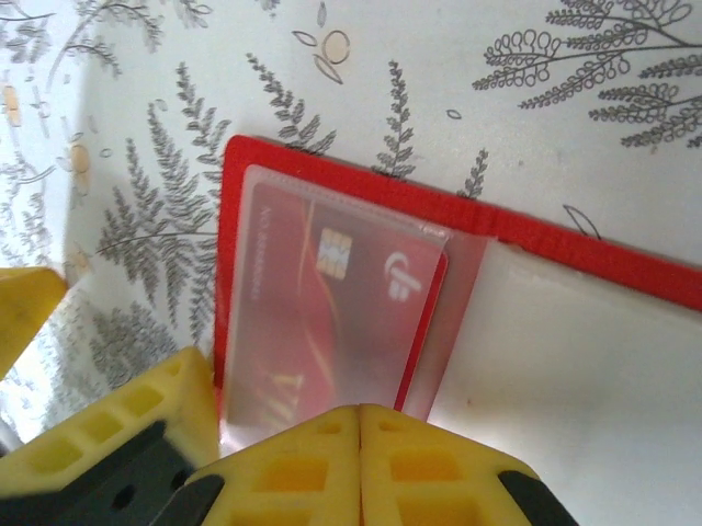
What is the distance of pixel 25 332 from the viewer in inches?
7.35

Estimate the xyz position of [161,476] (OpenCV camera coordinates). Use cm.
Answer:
(-5.1, 5.6, 11.1)

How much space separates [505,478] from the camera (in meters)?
0.06

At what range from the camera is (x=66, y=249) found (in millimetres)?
190

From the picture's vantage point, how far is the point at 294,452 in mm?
71

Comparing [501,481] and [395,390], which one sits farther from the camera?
[395,390]

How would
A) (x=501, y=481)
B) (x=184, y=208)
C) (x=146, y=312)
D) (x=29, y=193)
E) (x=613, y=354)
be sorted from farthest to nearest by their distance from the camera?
1. (x=29, y=193)
2. (x=146, y=312)
3. (x=184, y=208)
4. (x=613, y=354)
5. (x=501, y=481)

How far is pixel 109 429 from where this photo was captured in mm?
112

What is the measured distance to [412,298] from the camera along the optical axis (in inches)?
3.88

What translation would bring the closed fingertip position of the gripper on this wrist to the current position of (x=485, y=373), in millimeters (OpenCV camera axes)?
(28, -11, 3)

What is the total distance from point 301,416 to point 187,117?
0.320 feet

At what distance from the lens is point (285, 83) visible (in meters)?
0.11

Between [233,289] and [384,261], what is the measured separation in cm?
5.5

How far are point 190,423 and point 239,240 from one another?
5.3 centimetres

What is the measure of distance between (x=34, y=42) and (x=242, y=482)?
0.20 meters

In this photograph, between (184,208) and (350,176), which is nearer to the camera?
(350,176)

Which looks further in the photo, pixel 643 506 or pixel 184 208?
pixel 184 208

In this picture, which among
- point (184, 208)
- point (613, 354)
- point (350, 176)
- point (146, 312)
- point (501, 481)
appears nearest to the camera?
point (501, 481)

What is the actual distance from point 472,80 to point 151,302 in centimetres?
13.6

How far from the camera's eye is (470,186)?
9.0 cm

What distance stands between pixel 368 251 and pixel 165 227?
0.08 m

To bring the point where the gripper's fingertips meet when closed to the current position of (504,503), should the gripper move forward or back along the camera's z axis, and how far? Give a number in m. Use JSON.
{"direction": "back", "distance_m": 0.038}

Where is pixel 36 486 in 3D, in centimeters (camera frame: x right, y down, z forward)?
(-7.0, 4.9, 9.4)

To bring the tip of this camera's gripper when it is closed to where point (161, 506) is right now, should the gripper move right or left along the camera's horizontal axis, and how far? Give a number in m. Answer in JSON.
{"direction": "left", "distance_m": 0.053}

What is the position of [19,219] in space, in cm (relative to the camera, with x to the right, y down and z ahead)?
(-16.7, -2.1, 21.0)

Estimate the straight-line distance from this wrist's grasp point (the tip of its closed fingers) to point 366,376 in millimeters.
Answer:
18

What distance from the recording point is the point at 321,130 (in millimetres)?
106
